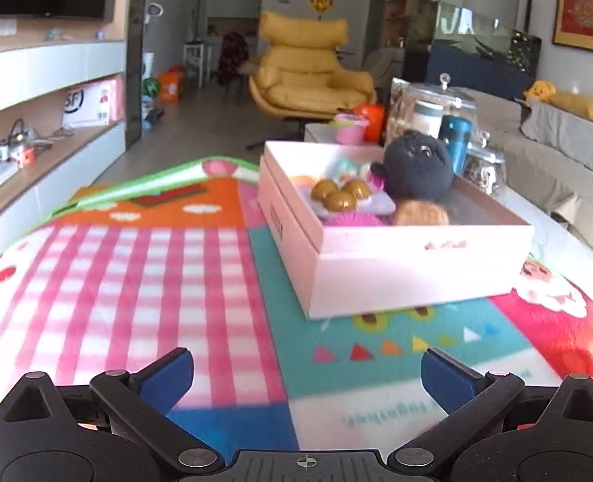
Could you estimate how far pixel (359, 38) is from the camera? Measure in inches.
204.8 in
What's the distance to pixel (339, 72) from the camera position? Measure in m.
2.300 m
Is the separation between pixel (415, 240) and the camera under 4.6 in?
no
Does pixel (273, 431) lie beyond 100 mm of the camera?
yes
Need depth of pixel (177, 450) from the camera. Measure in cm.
6.0 cm
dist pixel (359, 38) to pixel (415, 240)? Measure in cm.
601.2 cm
